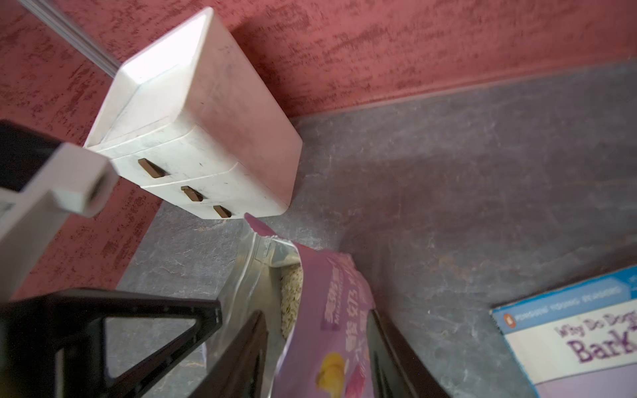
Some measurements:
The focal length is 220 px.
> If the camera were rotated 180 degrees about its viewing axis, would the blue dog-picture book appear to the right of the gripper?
No.
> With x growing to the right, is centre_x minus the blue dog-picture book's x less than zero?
Yes.
